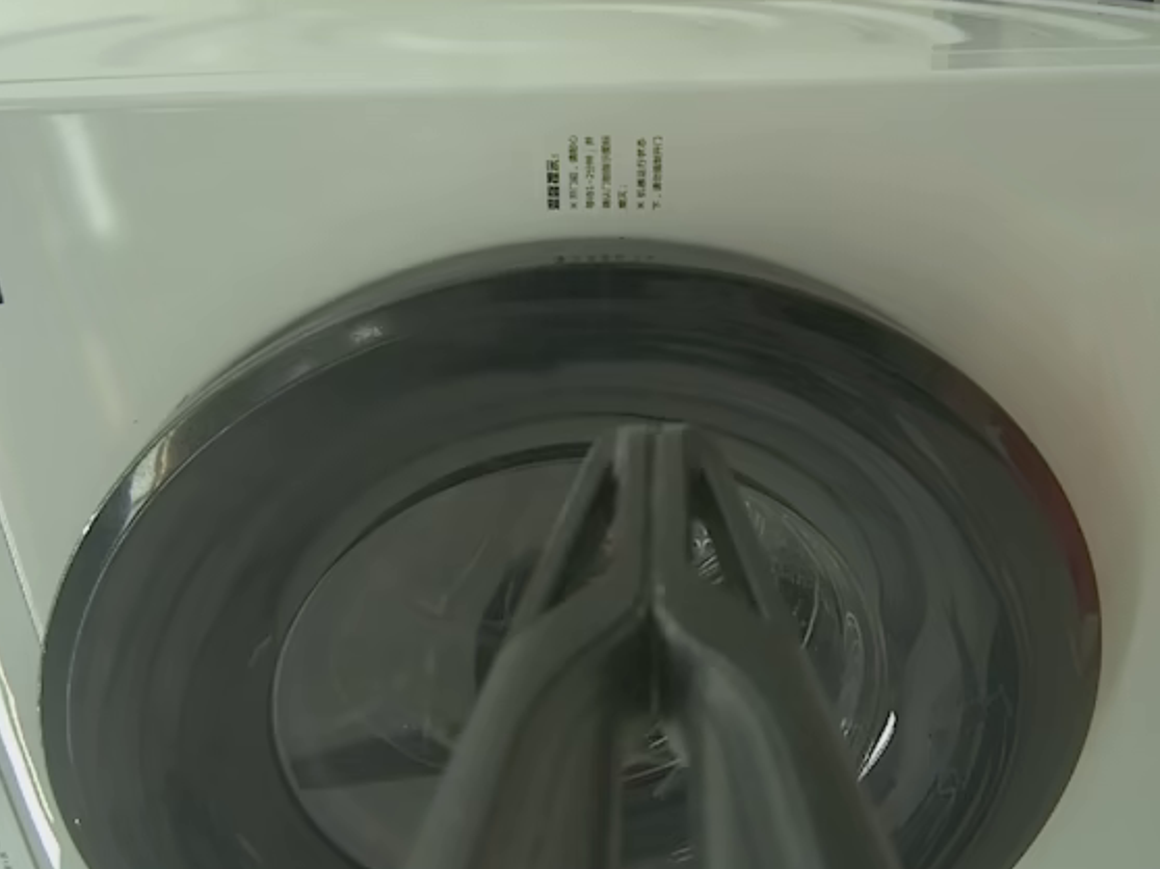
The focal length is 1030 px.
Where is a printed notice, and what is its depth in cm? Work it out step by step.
Position in the image: (601, 167)
Edge pixels: (543, 172), (664, 172)
Span in the image = 664 - 543 = 121 px
Physical span ≈ 4.7 cm
Depth = focal length * physical span / span in the image = 1030 * 4.7 / 121 = 40.0 cm
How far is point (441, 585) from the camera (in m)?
0.485
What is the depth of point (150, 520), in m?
0.409
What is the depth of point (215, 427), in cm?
40.0
